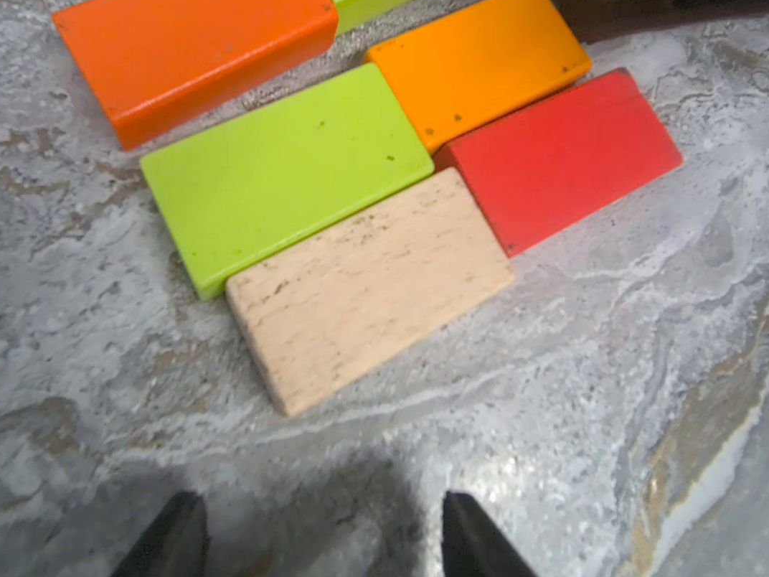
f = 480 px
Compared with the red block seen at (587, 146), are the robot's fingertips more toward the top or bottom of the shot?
bottom

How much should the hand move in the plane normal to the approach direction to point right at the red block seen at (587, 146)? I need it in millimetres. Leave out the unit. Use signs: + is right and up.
+63, +57

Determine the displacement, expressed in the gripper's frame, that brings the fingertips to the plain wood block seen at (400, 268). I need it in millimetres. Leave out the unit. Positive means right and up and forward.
+16, +39, +26

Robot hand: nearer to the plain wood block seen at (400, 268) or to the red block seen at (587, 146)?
plain wood block

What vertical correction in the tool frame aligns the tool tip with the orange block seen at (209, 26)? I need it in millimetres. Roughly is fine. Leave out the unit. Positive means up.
+81

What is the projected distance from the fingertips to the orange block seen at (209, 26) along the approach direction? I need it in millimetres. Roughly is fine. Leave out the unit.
54

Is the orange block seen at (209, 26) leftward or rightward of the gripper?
left

